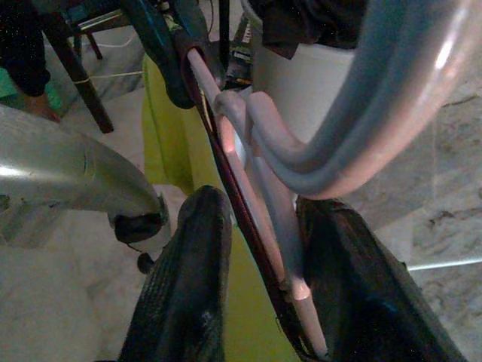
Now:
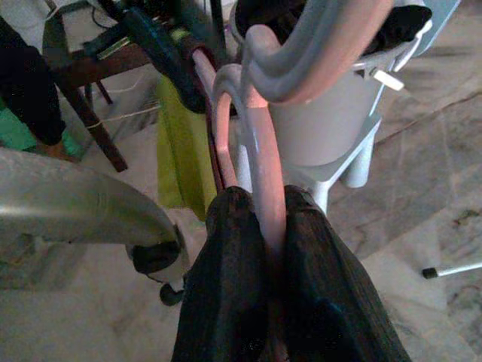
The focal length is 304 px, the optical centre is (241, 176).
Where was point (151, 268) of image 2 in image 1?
[133, 239]
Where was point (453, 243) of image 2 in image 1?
[425, 241]
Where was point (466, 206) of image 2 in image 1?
[442, 207]
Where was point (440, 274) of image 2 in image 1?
[409, 268]
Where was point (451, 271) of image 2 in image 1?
[420, 267]
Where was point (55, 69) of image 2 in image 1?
[43, 14]
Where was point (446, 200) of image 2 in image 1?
[425, 199]
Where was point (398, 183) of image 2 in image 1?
[383, 178]
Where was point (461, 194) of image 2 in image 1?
[440, 195]
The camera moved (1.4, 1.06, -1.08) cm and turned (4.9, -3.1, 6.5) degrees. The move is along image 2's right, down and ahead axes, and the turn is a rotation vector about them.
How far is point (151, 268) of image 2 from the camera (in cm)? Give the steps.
In image 1: (133, 239)
Lens distortion: small
Corrected for the turn = (133, 239) rotated by (-4.9, 3.1, -6.5) degrees = (158, 276)
Shift in y = 276 − 268 = 8 px, too small to triangulate
Estimated depth ≈ 54.8 cm
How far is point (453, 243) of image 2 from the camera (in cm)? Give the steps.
In image 1: (425, 241)
Lens distortion: small
Corrected for the turn = (425, 241) rotated by (-4.9, 3.1, -6.5) degrees = (460, 248)
Shift in x = 460 − 453 = 7 px, too small to triangulate
Estimated depth ≈ 85.8 cm
